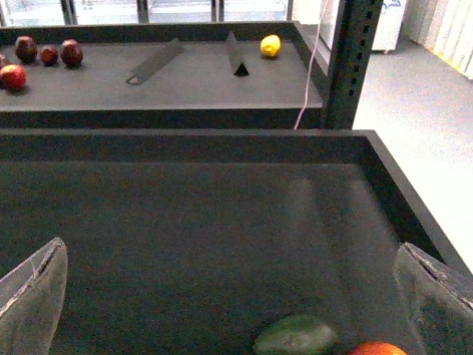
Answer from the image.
> How deep is the green fruit at <299, 339> relative to the fingertips, in the gripper's pointing direction? Tell me briefly.
Roughly 22.4 centimeters.
> Relative to the claw's center line in the wrist camera, how far up or down is the green fruit at <299, 339>? Tell me briefly.
Estimate: 33.6 centimeters down.
> To get my fingers lined up with the green fruit at <299, 339>, which way and how far do I move sideways? Tell me briefly.
About 10.9 centimeters to the right, I think.
